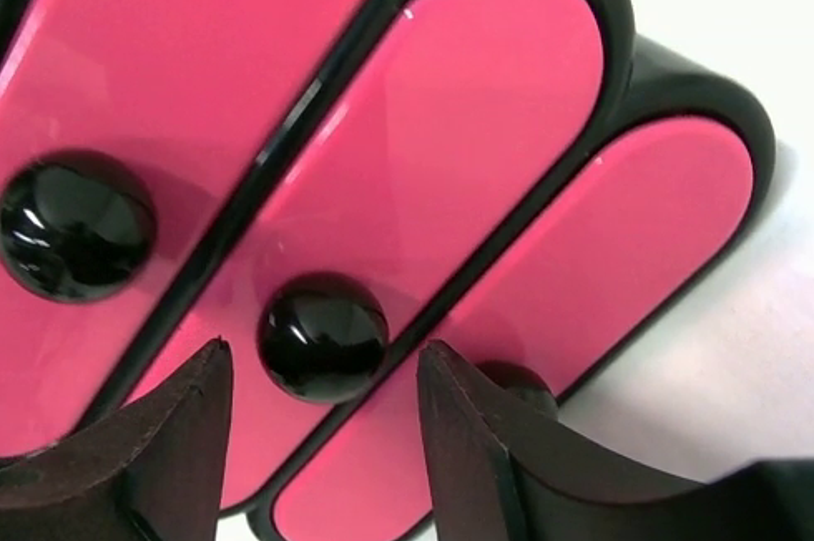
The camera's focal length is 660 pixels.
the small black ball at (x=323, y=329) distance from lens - 5.7 in
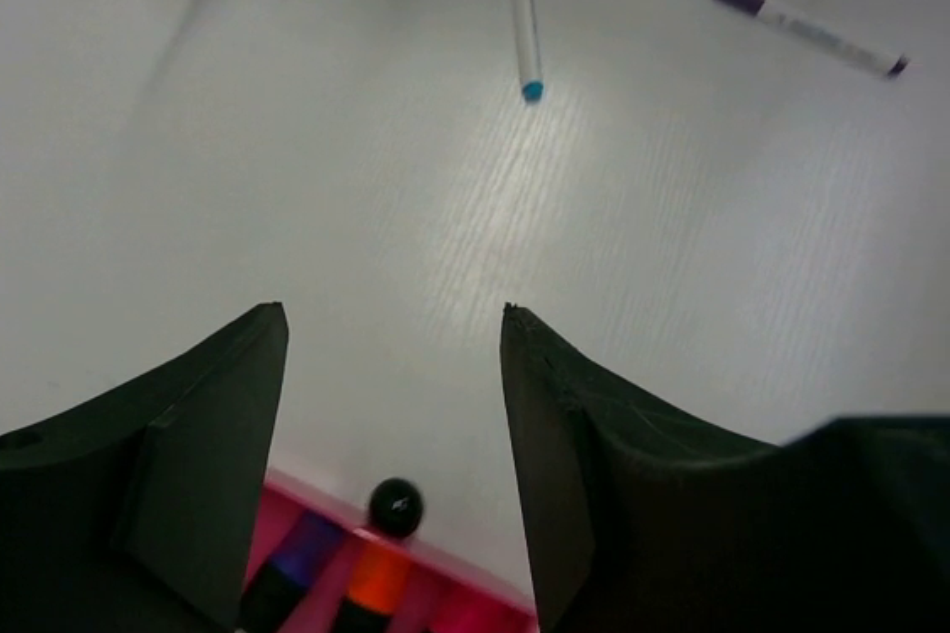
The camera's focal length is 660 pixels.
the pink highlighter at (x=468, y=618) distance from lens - 13.1 in
